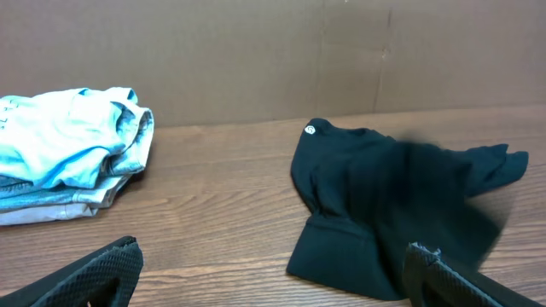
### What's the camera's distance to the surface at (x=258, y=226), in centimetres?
approximately 34.1 centimetres

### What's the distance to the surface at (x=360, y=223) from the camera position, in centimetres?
approximately 32.8 centimetres

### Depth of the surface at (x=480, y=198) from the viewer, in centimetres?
approximately 38.4 centimetres

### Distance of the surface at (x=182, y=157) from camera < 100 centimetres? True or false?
true

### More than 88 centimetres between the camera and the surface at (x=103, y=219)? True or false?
false

